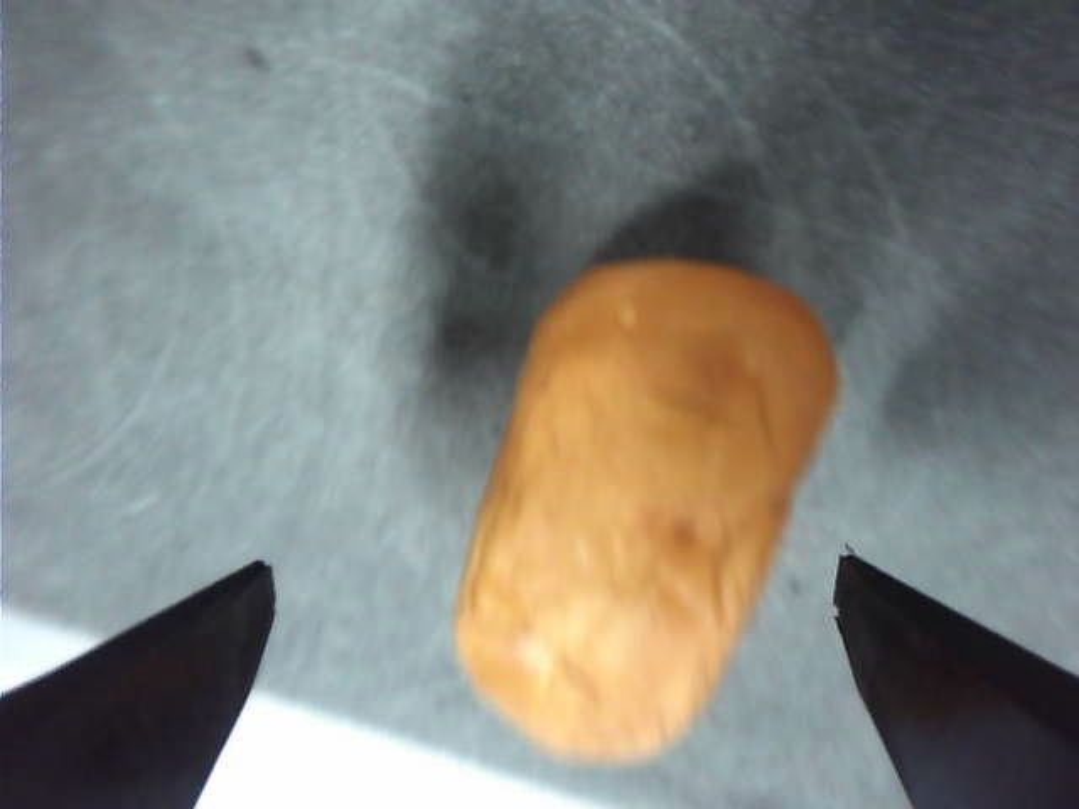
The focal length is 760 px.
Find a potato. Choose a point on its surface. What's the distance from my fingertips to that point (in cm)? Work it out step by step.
Where the fingertips would meet: pixel (559, 584), depth ≈ 12.3 cm
Potato: pixel (671, 405), depth ≈ 10.2 cm
Forward = object depth − fingertip depth = 10.2 − 12.3 = -2.1 cm
Right of the fingertips ≈ 1.5 cm
Down from the fingertips ≈ -2.9 cm
Total distance = √(forward² + right² + down²) = √((-2.1)² + 1.5² + (-2.9)²) = 3.9 cm
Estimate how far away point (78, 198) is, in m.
0.149
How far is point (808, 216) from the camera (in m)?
0.135
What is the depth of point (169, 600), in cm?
17.8
